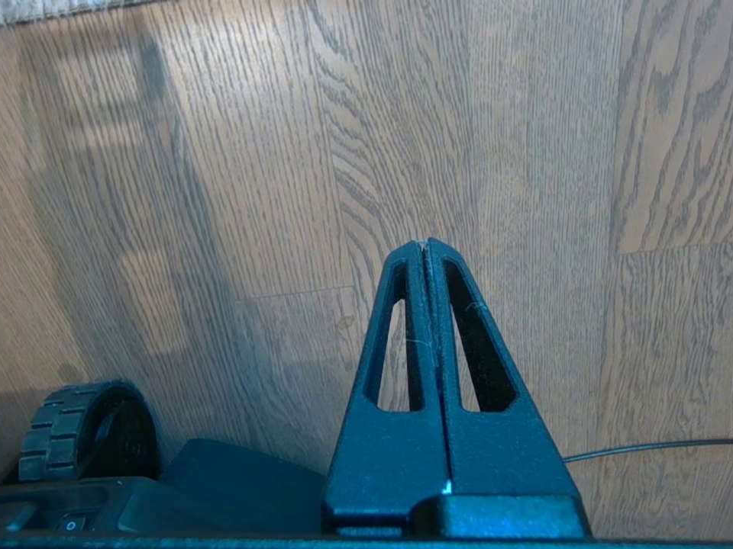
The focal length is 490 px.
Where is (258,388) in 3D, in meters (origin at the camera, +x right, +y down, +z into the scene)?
(-0.121, 0.128, 0.553)

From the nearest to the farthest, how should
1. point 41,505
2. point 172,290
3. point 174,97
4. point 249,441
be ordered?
point 41,505 → point 174,97 → point 172,290 → point 249,441

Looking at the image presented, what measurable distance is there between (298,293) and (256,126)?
0.544 ft

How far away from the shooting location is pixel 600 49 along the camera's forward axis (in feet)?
1.31

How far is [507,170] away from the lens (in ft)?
1.45

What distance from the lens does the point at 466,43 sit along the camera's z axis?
1.319 feet

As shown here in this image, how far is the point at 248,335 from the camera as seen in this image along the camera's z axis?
52.7 cm

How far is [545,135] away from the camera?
1.401ft

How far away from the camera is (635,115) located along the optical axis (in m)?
0.42

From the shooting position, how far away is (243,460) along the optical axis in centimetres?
52.6

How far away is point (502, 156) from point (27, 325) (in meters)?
0.52

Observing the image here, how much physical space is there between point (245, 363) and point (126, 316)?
0.434ft

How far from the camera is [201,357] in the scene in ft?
1.77

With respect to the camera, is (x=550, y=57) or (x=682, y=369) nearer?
(x=550, y=57)

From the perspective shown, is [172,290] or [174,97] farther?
[172,290]

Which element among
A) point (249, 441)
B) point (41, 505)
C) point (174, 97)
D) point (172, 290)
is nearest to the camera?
point (41, 505)

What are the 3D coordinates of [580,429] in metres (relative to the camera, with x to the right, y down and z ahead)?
(0.244, 0.178, 0.550)

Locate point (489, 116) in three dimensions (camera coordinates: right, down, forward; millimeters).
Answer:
(107, -137, 423)

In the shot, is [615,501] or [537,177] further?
[615,501]

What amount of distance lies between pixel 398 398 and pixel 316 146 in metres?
0.29

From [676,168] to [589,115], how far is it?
0.10 metres

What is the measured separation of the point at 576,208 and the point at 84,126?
0.45m

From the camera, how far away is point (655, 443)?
555 mm
